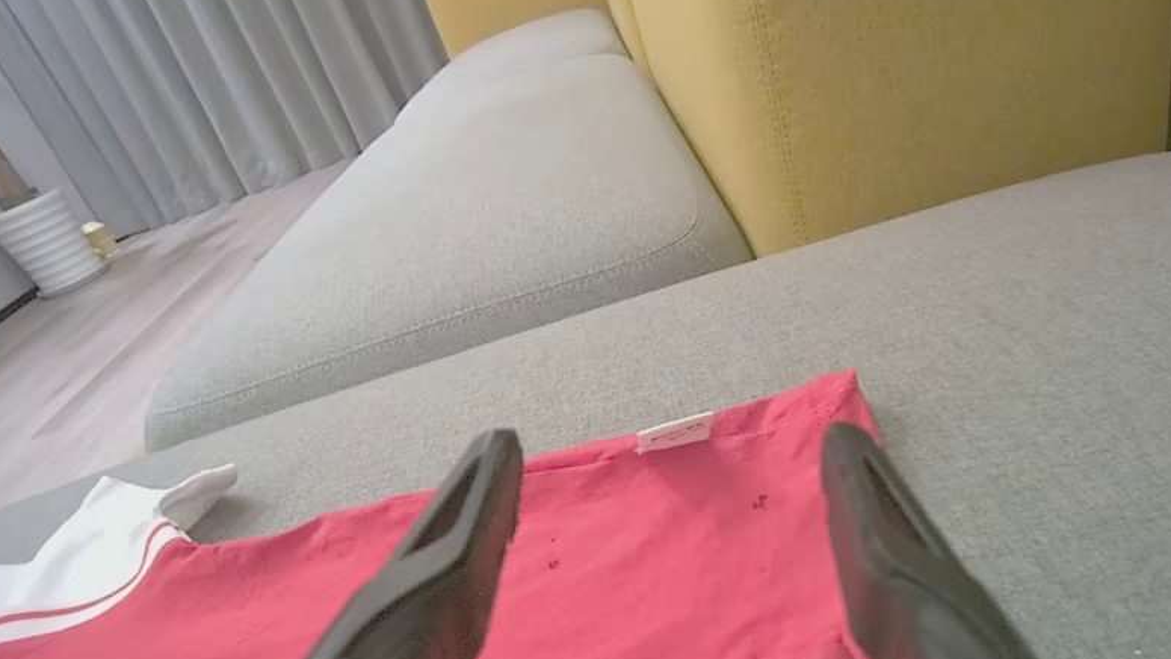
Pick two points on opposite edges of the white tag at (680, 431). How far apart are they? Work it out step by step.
Actual size ≈ 2.7 cm
Edges: (637, 443), (711, 424)
Size in the image = √((711 − 637)² + (443 − 424)²) = 76 px
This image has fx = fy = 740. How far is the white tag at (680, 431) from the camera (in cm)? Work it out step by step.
Depth = focal length × actual size / size in the image = 740 × 2.7 / 76 = 26.3 cm
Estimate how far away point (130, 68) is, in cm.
333.3
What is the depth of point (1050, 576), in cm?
19.8
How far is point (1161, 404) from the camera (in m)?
0.239
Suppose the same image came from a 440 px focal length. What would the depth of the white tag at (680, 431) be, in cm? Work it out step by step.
Depth = focal length × actual size / size in the image = 440 × 2.7 / 76 = 15.6 cm
